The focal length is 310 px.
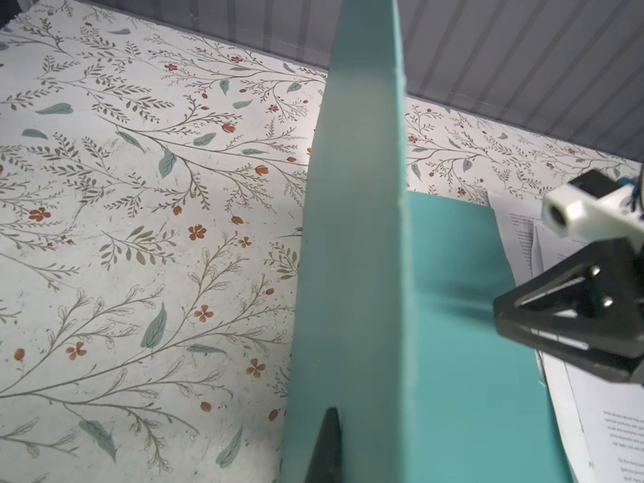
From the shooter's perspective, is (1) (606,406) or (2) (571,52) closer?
(1) (606,406)

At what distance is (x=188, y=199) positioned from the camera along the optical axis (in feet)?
1.066

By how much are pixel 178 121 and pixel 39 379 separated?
27.4 cm

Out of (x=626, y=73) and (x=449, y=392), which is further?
(x=626, y=73)

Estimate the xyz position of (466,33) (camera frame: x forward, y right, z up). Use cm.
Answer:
(48.8, 23.4, 31.3)

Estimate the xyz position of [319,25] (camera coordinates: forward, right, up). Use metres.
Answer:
(0.504, -0.002, 0.324)

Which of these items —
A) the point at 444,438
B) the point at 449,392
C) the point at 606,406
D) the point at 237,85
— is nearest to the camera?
the point at 444,438

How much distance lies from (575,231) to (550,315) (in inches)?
3.76

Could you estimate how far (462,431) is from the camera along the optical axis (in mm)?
252

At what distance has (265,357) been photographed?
25.5 centimetres

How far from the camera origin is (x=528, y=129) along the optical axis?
60.4 cm

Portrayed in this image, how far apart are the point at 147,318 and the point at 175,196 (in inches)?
4.75

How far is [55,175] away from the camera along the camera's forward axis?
1.015 ft

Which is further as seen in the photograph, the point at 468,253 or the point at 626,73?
the point at 626,73

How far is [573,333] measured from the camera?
179mm

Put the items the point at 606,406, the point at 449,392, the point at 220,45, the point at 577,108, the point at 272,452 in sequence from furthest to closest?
the point at 577,108
the point at 220,45
the point at 606,406
the point at 449,392
the point at 272,452

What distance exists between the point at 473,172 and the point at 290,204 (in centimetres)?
29.0

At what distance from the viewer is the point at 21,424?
0.206 meters

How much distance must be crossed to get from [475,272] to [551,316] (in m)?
0.160

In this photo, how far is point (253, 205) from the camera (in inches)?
13.25

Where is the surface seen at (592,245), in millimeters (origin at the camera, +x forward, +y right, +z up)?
(196, 183, -2)

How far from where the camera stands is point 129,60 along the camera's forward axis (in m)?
0.421

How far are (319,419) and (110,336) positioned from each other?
0.673ft
